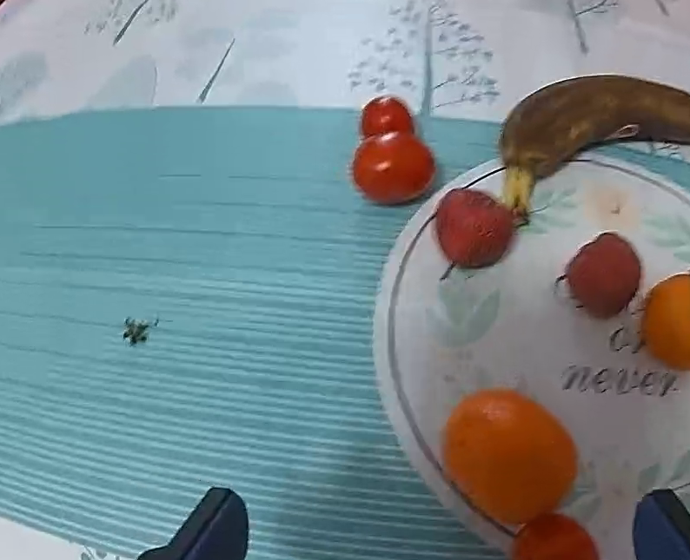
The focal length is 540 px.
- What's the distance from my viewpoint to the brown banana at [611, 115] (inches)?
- 9.1 inches
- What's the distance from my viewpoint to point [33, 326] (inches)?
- 8.9 inches
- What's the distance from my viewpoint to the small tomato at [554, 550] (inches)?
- 5.5 inches
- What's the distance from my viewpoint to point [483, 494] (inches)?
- 5.7 inches
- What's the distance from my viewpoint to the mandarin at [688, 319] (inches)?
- 6.7 inches
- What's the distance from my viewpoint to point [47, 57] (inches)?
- 13.6 inches
